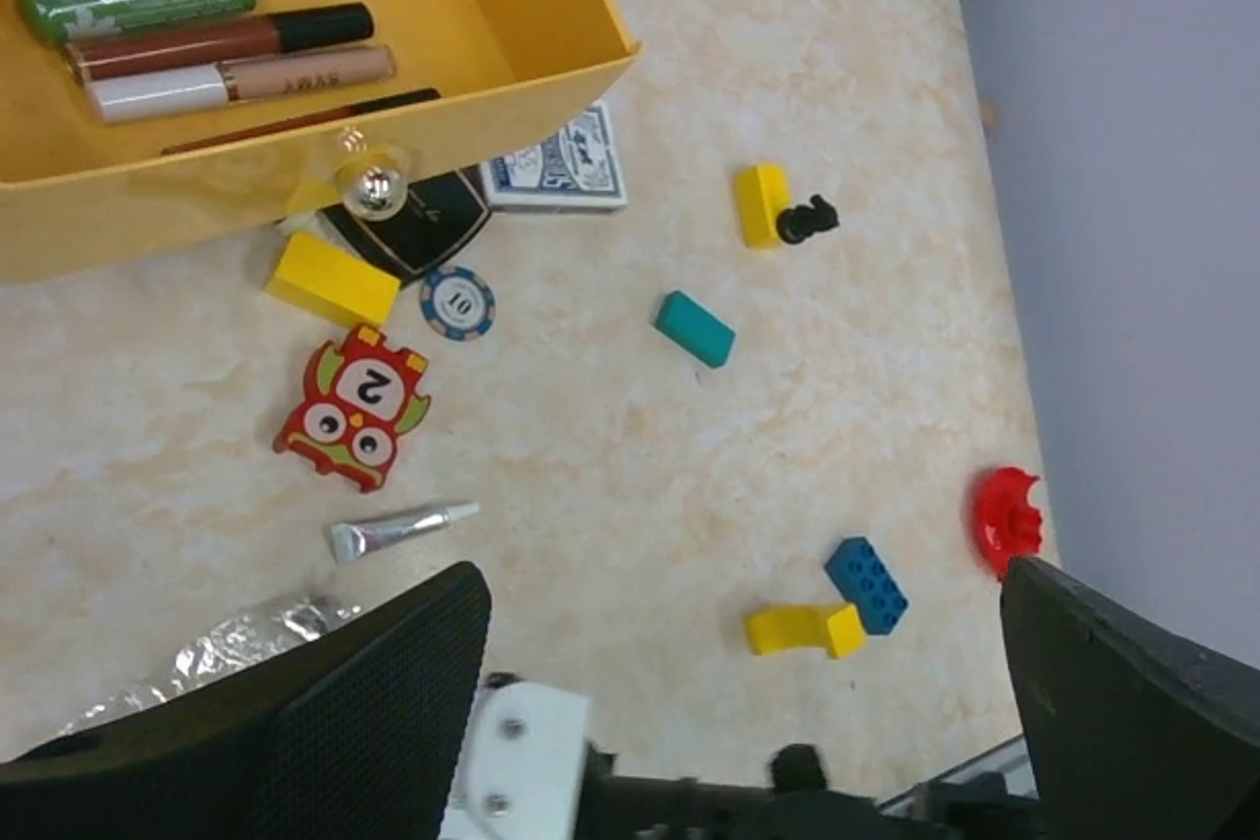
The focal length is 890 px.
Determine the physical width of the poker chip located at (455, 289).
Looks like 4.0 centimeters.
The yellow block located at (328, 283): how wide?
I'd put it at 3.1 centimeters.
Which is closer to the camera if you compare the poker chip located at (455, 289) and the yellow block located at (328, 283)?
The yellow block.
